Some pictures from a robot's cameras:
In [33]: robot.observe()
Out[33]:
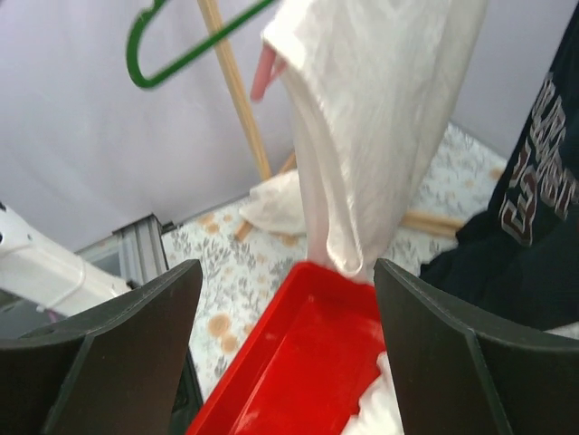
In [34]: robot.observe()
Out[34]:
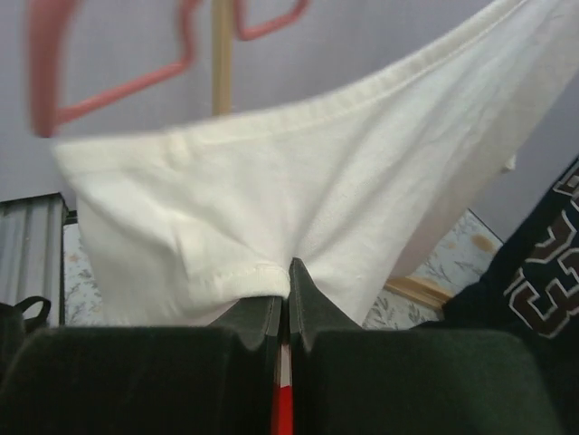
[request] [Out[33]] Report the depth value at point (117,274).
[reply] roughly 0.703 meters
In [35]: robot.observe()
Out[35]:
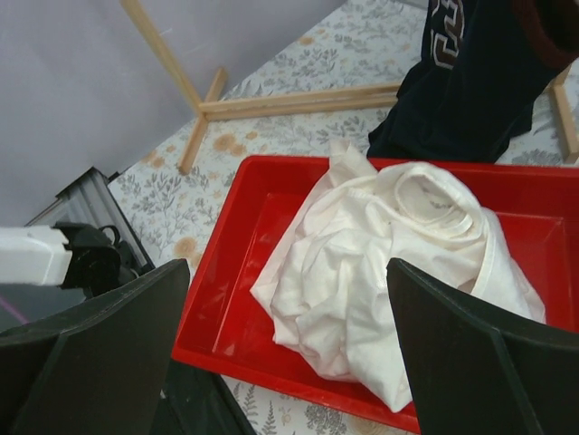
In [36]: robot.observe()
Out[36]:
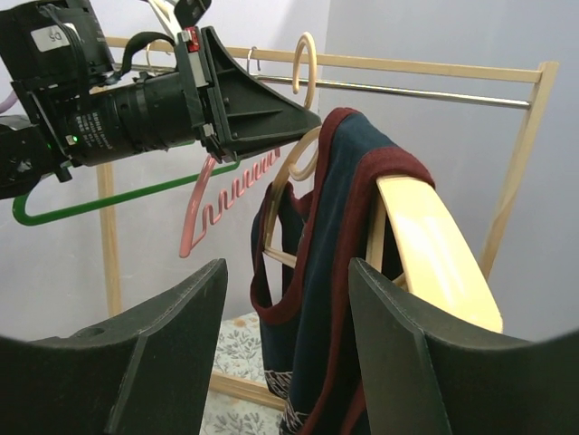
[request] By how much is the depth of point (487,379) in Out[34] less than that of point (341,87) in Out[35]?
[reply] 0.628 meters
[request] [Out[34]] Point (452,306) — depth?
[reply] roughly 0.473 meters
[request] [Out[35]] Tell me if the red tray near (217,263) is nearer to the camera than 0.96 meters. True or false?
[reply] true
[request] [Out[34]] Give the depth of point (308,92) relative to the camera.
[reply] roughly 0.614 meters
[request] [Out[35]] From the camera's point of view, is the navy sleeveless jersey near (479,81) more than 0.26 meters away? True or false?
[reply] true
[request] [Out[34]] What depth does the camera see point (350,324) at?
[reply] roughly 0.081 meters
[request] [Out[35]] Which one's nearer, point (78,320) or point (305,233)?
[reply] point (78,320)
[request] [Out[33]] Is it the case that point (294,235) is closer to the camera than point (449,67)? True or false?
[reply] false
